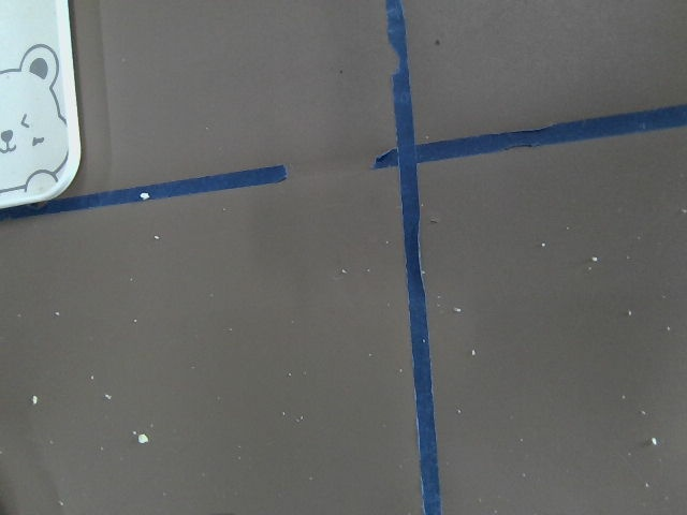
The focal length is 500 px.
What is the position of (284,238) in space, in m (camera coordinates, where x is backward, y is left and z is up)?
(-0.295, 0.036, 0.010)

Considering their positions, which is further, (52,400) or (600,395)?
(52,400)

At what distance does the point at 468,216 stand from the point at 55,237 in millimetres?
284

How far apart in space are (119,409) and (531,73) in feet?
1.070

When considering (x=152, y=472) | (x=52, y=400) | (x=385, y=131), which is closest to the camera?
(x=385, y=131)

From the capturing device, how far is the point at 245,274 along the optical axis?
0.996ft

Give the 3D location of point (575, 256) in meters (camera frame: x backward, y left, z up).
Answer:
(-0.246, -0.115, -0.001)

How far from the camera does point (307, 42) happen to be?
0.946 feet

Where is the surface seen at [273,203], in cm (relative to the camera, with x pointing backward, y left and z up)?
(-29.7, 4.3, 3.2)

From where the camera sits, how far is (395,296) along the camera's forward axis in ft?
0.901

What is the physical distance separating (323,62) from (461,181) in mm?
105

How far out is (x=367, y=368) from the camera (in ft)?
0.920

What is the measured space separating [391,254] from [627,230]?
0.383ft

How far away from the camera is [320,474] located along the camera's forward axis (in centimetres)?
29.0

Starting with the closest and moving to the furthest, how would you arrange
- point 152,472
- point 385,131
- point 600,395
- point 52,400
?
1. point 600,395
2. point 385,131
3. point 152,472
4. point 52,400

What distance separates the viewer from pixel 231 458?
0.309 metres

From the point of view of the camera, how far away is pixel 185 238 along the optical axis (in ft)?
1.039

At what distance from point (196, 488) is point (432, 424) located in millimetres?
160

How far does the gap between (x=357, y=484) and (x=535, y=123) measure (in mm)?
219

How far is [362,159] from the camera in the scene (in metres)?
0.279

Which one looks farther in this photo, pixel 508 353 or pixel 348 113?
pixel 348 113

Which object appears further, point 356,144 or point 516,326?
point 356,144

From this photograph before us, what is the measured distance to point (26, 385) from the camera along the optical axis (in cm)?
36.1
